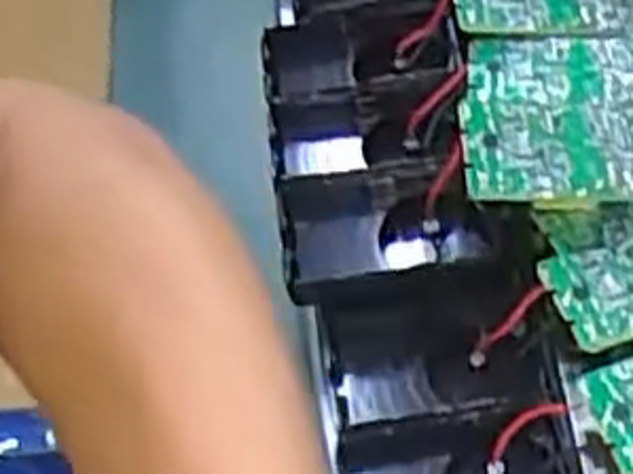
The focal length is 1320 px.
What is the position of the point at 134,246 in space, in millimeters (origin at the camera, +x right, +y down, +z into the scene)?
(-43, 2, 330)

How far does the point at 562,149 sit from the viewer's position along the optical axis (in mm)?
427

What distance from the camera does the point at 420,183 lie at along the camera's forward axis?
0.45 meters

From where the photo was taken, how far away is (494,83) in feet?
1.49

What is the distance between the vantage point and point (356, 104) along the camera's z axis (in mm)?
486

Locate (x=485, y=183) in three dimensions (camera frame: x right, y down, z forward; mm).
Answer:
(55, -17, 423)

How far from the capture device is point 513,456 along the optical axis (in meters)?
0.41

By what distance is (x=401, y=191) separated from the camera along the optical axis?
0.45 metres

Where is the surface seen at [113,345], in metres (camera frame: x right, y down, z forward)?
(-0.046, 0.025, 0.313)

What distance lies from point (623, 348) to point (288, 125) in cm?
15.0

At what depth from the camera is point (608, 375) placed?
0.40 metres

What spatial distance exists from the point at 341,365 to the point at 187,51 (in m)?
0.49

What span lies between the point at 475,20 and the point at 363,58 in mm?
59

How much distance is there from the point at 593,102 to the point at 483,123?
0.129 ft

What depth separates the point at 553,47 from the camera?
466 millimetres

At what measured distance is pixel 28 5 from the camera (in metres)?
0.78

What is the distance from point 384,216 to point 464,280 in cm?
4.4
